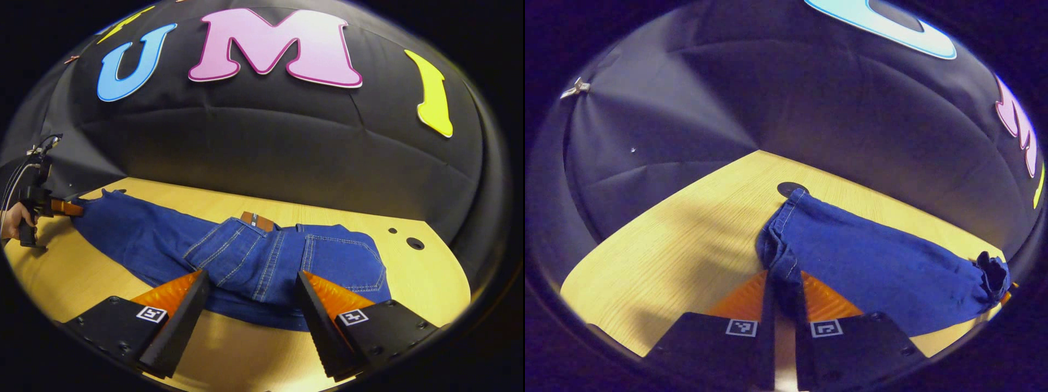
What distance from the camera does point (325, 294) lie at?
101 millimetres

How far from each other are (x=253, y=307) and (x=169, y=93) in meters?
0.514

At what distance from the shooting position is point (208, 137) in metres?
0.388

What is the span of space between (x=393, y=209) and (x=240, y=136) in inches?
18.71

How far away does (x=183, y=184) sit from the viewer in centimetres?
50.1

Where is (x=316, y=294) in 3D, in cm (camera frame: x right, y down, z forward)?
(4.0, 7.9, 10.2)

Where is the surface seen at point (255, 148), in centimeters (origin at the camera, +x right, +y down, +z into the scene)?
(-1.1, -12.5, 38.5)

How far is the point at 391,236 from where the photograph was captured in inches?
12.91

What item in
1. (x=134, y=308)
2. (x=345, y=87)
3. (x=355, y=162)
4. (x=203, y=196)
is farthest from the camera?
(x=203, y=196)

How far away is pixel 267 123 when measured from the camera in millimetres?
346

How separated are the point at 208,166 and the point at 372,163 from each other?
1.366 feet

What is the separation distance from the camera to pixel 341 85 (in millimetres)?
263

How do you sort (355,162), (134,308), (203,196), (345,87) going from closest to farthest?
(134,308)
(345,87)
(355,162)
(203,196)

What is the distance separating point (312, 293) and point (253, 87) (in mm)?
393

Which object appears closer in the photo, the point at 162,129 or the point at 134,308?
the point at 134,308

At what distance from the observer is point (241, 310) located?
6.10 inches

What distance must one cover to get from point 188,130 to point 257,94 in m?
0.200

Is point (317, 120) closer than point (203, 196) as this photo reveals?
Yes

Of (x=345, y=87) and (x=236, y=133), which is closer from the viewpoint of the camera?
(x=345, y=87)

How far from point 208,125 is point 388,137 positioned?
42.6 centimetres

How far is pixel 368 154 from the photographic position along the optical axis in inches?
13.33

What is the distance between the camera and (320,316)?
2.92 inches

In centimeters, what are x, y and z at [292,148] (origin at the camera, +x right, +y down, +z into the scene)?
(6.9, -12.1, 37.1)
